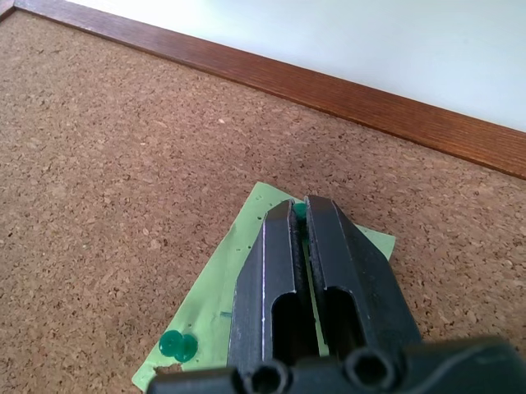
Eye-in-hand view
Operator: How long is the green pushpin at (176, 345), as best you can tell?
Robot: ~1.2 cm.
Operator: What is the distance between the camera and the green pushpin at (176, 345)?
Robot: ~10.1 cm.
